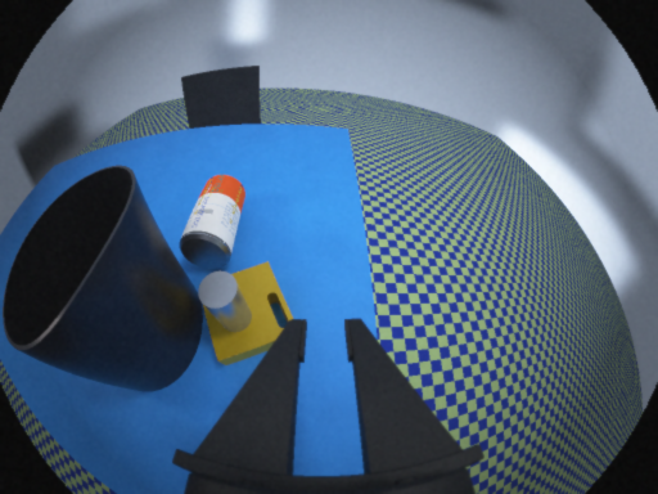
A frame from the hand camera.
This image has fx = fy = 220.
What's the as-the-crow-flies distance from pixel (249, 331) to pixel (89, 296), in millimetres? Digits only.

147

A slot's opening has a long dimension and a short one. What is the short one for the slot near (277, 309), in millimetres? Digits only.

11

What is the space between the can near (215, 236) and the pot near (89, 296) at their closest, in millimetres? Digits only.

11

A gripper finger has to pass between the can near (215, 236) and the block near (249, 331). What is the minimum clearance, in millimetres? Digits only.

22

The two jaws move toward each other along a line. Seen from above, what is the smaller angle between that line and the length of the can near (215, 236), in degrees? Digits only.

85

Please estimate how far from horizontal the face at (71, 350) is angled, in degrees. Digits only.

88

